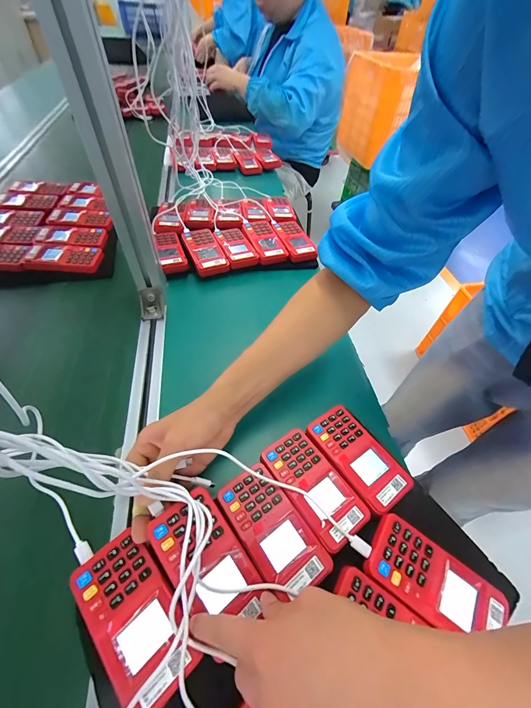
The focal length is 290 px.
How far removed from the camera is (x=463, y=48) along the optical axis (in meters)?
0.183

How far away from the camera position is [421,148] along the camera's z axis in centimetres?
23.8

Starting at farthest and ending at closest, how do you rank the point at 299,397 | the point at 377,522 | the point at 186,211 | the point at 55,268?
the point at 186,211
the point at 55,268
the point at 299,397
the point at 377,522

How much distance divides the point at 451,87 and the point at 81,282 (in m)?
0.561

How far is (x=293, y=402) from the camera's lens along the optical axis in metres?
0.443

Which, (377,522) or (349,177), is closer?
(377,522)

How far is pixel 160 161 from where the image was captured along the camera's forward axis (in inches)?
37.17

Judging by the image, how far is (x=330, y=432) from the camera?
0.353 metres

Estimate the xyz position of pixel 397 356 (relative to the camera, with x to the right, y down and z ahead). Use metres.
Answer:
(0.681, 0.013, 1.492)

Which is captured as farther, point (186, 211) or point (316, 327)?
point (186, 211)

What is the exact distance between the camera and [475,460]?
53.7 cm

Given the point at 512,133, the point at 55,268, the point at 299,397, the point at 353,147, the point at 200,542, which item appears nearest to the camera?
the point at 512,133

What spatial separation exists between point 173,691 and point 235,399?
0.745 ft

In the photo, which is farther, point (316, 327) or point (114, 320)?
point (114, 320)

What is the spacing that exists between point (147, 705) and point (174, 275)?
1.728 feet

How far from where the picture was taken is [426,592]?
255 millimetres

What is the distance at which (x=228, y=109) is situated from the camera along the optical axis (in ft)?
3.506

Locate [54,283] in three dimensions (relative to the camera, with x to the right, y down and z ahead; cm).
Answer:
(-37.1, -12.4, 50.7)

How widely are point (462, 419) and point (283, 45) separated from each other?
4.065 feet

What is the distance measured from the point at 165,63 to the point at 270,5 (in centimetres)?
39.2

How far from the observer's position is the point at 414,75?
1177 millimetres

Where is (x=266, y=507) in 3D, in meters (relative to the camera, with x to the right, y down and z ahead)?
(0.001, 0.158, 0.297)

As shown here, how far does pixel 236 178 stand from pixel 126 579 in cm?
89.8
